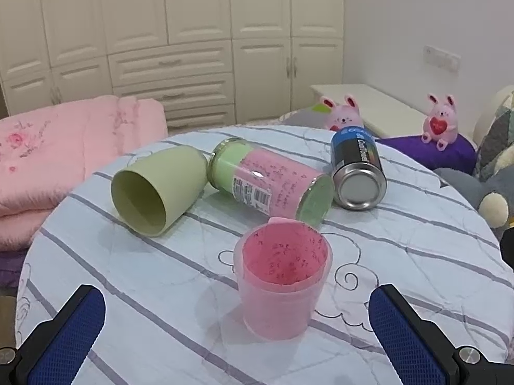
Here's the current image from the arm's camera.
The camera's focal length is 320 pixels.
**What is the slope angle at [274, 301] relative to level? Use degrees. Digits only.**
86

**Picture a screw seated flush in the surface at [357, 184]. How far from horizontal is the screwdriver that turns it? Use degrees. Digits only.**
0

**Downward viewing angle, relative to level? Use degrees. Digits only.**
32

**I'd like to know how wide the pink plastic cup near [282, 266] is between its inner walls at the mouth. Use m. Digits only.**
0.055

